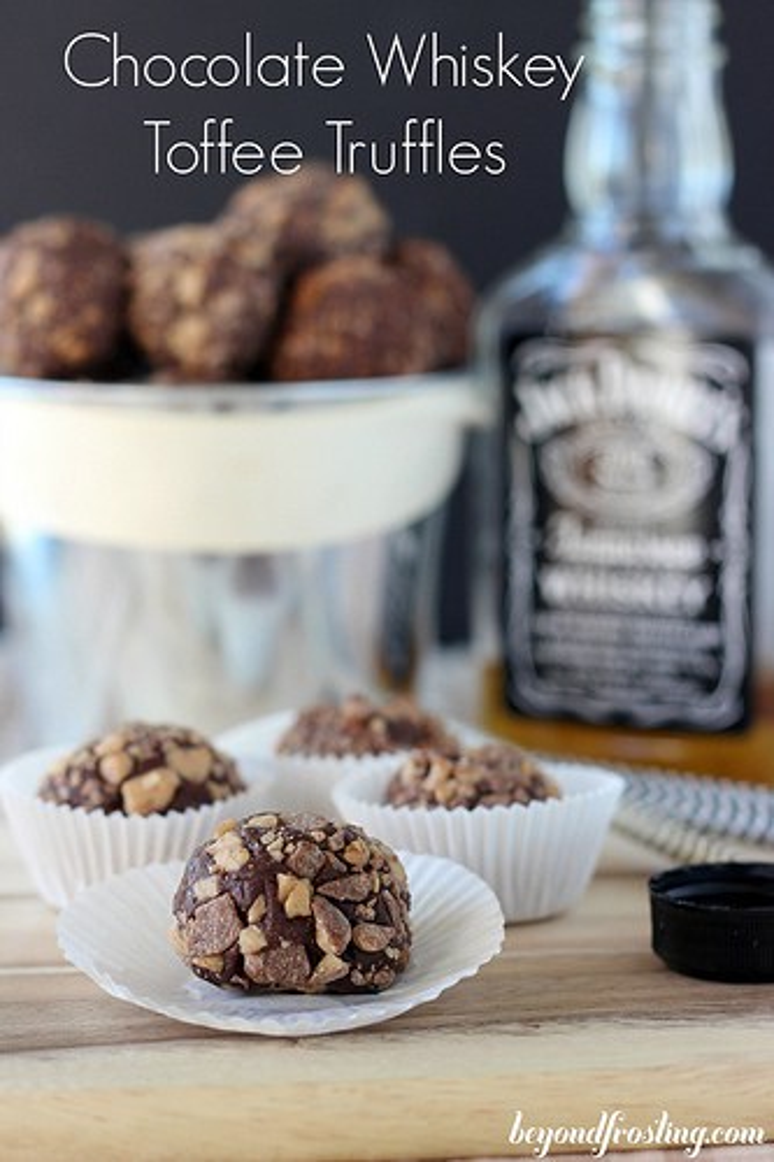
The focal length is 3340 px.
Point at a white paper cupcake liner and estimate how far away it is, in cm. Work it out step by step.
Location: (170, 988)
Edges: (68, 956), (500, 942)
Span in pixels = √((500 − 68)² + (956 − 942)²) = 432 px
Real span ≈ 6.6 cm
Depth = focal length × real span ÷ span in pixels = 3340 × 6.6 ÷ 432 = 51.0 cm
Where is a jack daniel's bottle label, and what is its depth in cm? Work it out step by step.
Location: (628, 533)
Edges: (624, 342), (633, 723)
Span in pixels = √((633 − 624)² + (723 − 342)²) = 381 px
Real span ≈ 7.9 cm
Depth = focal length × real span ÷ span in pixels = 3340 × 7.9 ÷ 381 = 69.3 cm
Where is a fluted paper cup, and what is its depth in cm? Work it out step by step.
Location: (503, 835)
Edges: (338, 809), (600, 847)
Span in pixels = √((600 − 338)² + (847 − 809)²) = 265 px
Real span ≈ 4.4 cm
Depth = focal length × real span ÷ span in pixels = 3340 × 4.4 ÷ 265 = 55.5 cm
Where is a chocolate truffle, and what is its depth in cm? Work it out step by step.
Location: (294, 907)
Edges: (175, 900), (407, 914)
Span in pixels = √((407 − 175)² + (914 − 900)²) = 232 px
Real span ≈ 3.4 cm
Depth = focal length × real span ÷ span in pixels = 3340 × 3.4 ÷ 232 = 48.9 cm
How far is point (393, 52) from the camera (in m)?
0.78
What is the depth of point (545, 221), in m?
0.85
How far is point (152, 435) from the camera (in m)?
0.67
